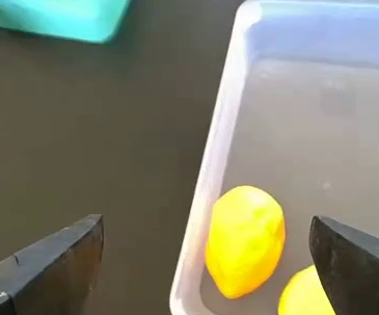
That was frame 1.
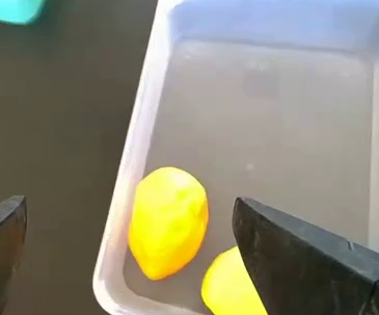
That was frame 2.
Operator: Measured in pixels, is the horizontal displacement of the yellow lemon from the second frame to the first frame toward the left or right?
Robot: Right
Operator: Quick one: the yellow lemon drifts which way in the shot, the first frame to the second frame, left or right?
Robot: Left
